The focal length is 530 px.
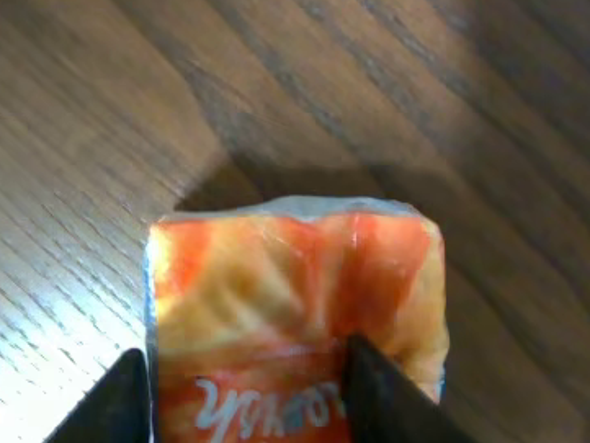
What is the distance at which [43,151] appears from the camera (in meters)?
0.112

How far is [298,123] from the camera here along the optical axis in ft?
0.377

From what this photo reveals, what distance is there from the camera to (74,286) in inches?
4.49

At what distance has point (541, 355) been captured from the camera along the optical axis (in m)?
0.120

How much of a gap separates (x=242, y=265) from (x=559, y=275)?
0.240 feet

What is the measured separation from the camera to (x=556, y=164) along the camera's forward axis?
118 millimetres

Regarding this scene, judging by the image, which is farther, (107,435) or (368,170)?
(368,170)

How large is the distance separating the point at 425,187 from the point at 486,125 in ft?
0.060

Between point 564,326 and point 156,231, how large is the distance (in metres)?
0.089

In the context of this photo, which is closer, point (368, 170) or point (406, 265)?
point (406, 265)

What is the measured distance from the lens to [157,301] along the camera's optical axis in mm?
82

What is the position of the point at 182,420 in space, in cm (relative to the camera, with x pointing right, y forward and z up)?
(-1.8, 8.2, -3.1)

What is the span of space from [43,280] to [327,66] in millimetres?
79

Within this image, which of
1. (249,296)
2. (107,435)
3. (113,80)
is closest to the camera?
(107,435)

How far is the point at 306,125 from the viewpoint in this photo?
115 millimetres

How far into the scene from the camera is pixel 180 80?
0.113 metres

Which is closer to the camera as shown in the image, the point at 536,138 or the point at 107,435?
the point at 107,435

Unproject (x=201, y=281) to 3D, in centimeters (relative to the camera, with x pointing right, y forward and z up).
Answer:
(-1.5, 8.2, -0.9)

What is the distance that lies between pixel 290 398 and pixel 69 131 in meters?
0.074

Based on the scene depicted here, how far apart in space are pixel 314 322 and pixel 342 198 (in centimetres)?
3.7

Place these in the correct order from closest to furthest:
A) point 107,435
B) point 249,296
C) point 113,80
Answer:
point 107,435 → point 249,296 → point 113,80

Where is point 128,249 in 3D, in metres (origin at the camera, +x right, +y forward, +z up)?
(-0.037, 0.114, -0.006)

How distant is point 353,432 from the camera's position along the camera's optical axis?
0.275ft
